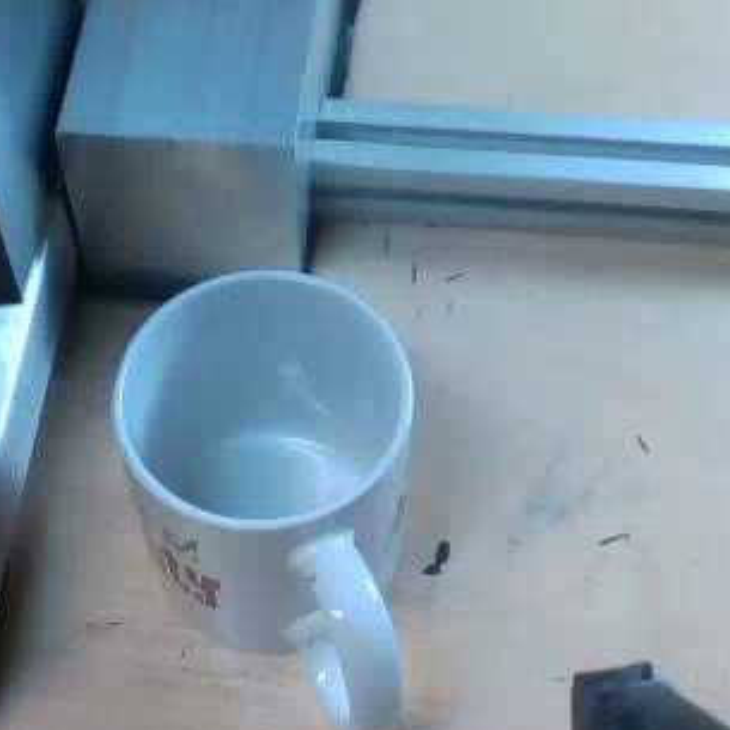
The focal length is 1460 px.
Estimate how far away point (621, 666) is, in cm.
44.1
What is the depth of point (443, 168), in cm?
49.5
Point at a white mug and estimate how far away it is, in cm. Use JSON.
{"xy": [259, 446], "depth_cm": 46.8}
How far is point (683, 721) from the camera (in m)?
0.102
